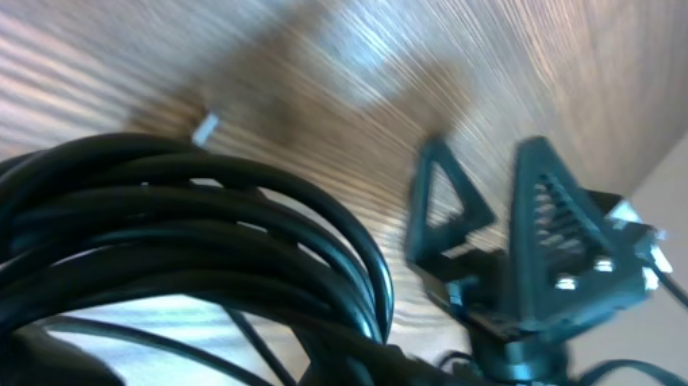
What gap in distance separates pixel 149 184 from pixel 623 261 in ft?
0.630

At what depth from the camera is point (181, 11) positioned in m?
0.150

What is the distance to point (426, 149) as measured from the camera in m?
0.285

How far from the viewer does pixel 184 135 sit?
17.7 centimetres

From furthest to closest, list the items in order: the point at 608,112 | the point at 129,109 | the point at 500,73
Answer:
the point at 608,112 → the point at 500,73 → the point at 129,109

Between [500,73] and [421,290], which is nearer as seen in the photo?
[500,73]

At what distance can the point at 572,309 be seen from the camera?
0.588 feet

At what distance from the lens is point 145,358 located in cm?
23.1

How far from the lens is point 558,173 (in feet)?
0.615

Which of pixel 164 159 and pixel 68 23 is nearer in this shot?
pixel 164 159

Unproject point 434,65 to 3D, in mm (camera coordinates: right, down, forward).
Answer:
(50, -70, 243)

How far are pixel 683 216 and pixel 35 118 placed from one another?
90.8cm

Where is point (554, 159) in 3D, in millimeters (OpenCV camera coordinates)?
(92, -14, 188)

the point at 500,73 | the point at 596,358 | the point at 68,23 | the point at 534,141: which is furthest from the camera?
the point at 596,358

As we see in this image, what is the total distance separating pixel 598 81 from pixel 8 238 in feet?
1.433

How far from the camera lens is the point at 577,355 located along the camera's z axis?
771 mm

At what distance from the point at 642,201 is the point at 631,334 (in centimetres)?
23.8

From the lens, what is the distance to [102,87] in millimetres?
149

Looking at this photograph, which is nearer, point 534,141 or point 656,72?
point 534,141

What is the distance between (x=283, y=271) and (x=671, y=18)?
485 millimetres

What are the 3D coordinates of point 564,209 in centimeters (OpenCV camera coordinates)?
(9.9, 0.8, 19.1)

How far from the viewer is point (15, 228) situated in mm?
84

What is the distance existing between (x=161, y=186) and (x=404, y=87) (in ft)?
0.560
